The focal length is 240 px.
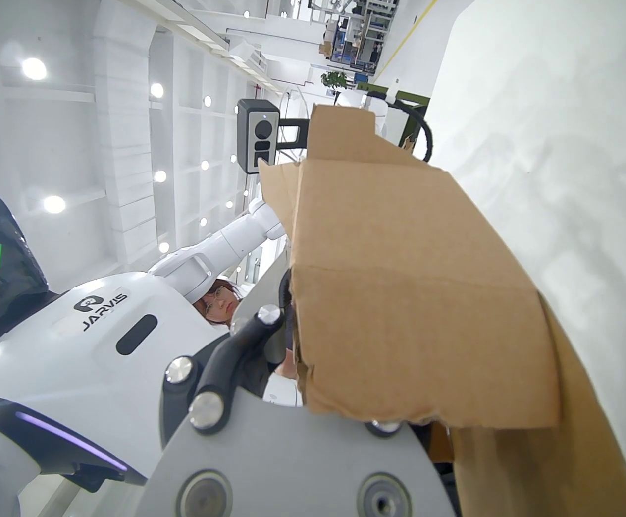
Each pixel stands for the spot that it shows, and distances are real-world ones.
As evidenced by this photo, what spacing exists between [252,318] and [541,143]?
35.0cm

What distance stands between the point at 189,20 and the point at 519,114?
230.26 inches

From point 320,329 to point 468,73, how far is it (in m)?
0.57

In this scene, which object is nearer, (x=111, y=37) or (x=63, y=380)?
(x=63, y=380)

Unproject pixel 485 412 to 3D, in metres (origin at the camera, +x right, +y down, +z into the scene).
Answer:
(0.048, 0.043, 0.064)

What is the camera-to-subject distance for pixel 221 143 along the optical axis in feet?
19.40

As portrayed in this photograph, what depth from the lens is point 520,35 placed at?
0.28 metres

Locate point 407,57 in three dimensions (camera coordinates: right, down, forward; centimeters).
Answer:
(119.4, -252.0, 274.2)

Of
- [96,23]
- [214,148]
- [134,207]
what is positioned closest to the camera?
[96,23]

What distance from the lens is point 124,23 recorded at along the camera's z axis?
9.768ft

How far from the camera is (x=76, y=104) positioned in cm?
299.5

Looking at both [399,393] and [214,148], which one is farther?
[214,148]

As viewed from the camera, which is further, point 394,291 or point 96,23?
point 96,23

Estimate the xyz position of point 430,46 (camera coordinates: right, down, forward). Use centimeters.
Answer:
(113.6, -204.7, 207.5)

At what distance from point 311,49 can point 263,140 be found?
6.51 meters

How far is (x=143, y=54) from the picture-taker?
3.43 metres

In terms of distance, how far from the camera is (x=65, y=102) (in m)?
2.86

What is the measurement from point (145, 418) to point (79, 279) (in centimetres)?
508.7

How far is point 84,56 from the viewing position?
284.0 centimetres

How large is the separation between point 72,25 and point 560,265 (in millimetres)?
5322

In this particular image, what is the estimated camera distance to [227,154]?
6.24 meters

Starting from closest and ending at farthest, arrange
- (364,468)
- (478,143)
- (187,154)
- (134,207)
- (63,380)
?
1. (364,468)
2. (63,380)
3. (478,143)
4. (134,207)
5. (187,154)

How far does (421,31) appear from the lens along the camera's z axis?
2355mm
